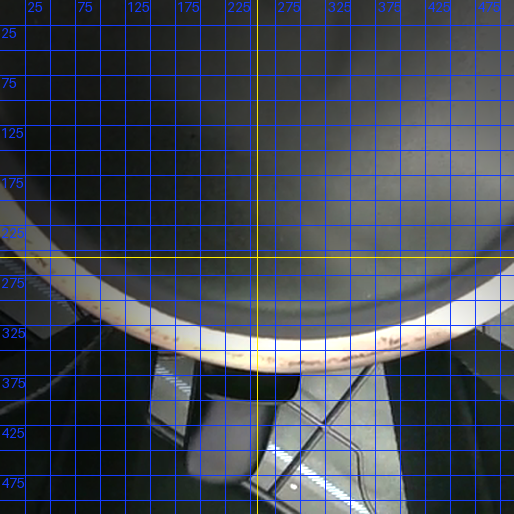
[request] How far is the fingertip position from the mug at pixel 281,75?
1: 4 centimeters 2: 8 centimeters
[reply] 2
